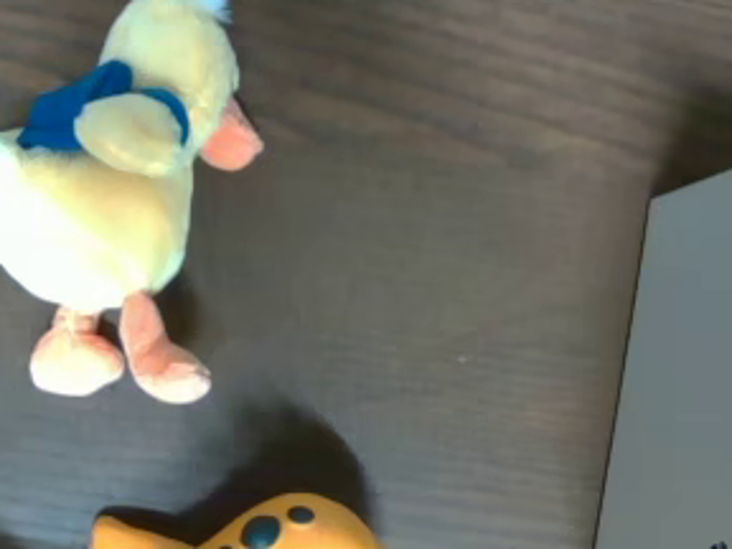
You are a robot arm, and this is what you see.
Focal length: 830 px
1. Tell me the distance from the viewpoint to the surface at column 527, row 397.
34.6 centimeters
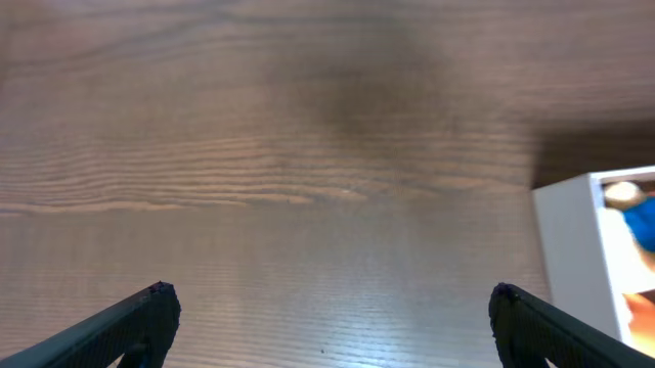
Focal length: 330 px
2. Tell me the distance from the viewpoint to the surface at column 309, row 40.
39.7 centimeters
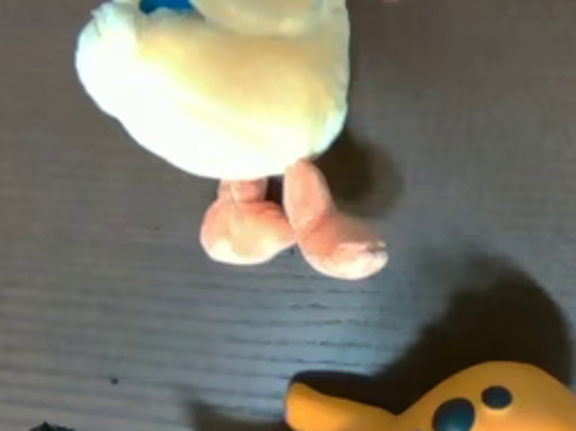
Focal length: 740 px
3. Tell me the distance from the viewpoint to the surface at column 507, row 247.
25.7 centimeters
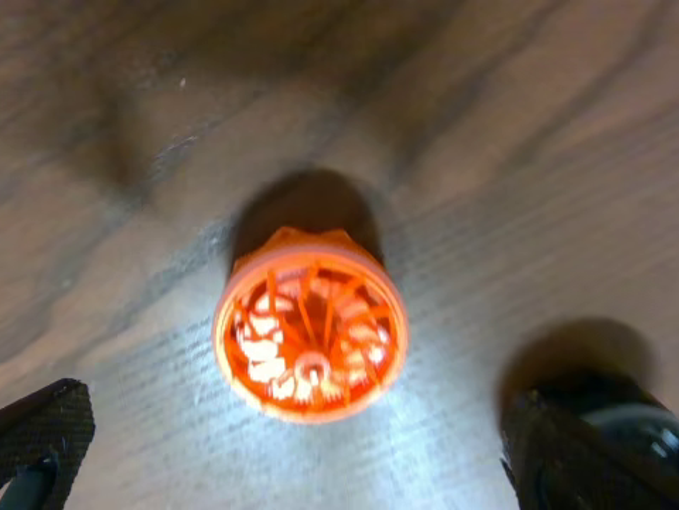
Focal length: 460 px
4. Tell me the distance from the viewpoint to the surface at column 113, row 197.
12.3 centimeters
